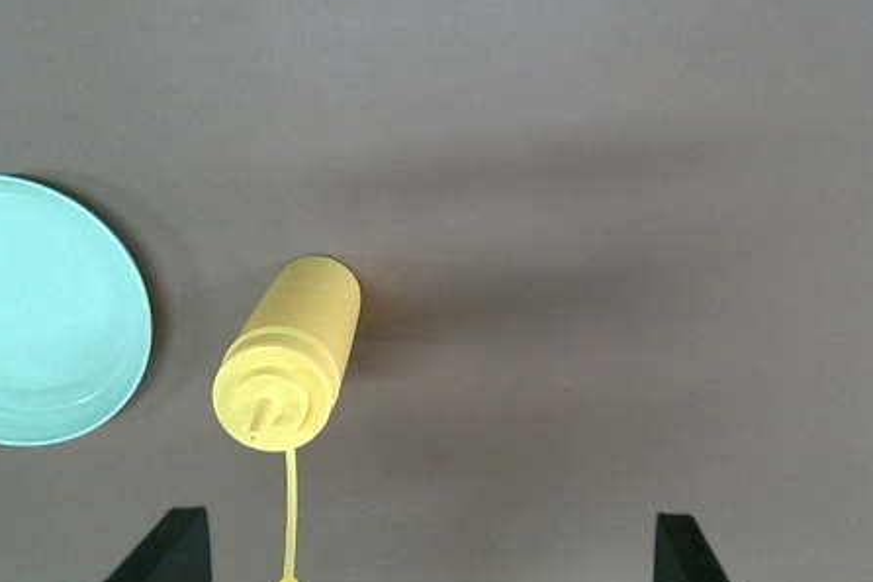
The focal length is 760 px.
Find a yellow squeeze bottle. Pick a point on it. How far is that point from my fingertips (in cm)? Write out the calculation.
Where the fingertips would meet: at (440, 530), depth ≈ 16.4 cm
Yellow squeeze bottle: at (292, 355), depth ≈ 38.7 cm
Ahead = object depth − fingertip depth = 38.7 − 16.4 = 22.3 cm
Right of the fingertips ≈ -9.0 cm
Down from the fingertips ≈ -0.8 cm
Total distance = √(ahead² + right² + down²) = √(22.3² + (-9.0)² + (-0.8)²) = 24.1 cm
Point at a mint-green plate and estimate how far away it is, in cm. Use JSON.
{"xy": [4, 310], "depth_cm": 53.9}
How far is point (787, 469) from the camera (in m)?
0.605
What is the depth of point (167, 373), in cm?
56.4
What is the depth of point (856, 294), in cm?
56.5
